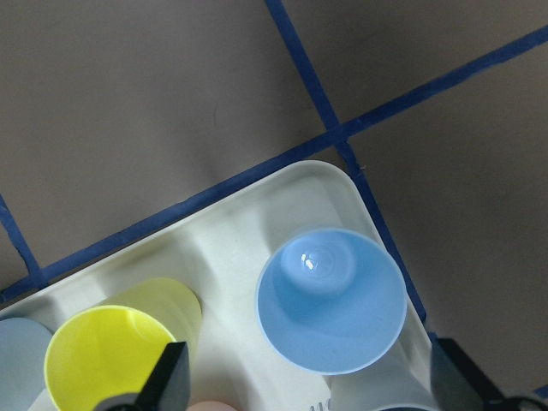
How far laterally do the gripper fingers have to travel to be aligned with the pale blue cup located at (331,301) (meters)?
My estimate is 0.025 m right.
How far must the end effector move forward until its tips are level with the pale blue cup located at (331,301) (meters)?
Close to 0.111 m.
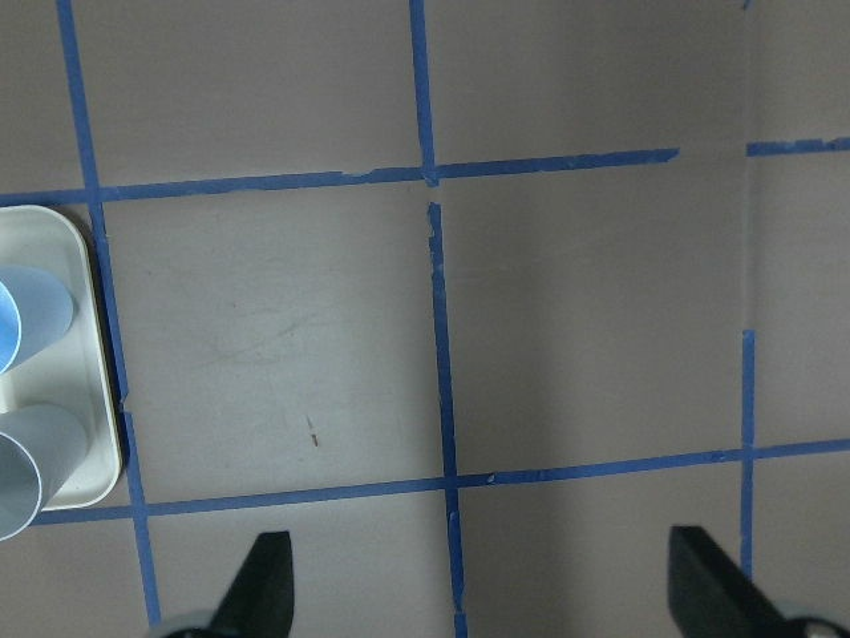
How far laterally do the gripper fingers have to travel to be aligned with the pale blue cup located at (36,305) (meters)?
My estimate is 0.261 m left.
How far must the end effector move forward until its tips are level with the pale blue cup located at (36,305) (meters)?
Close to 0.231 m.
